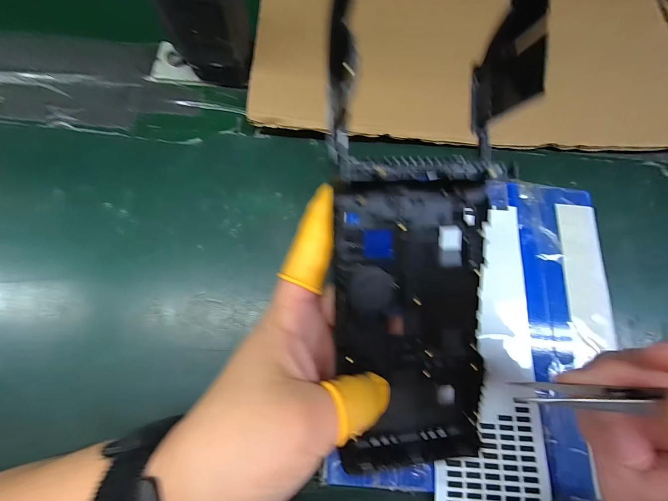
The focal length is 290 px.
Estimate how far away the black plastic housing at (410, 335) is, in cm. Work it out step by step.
Edges: (412, 161), (406, 464)
Real span ≈ 14.4 cm
Span in the image = sqrt((412 - 406)^2 + (464 - 161)^2) = 303 px
Distance from the camera = focal length * real span / span in the image = 290 * 14.4 / 303 = 13.8 cm
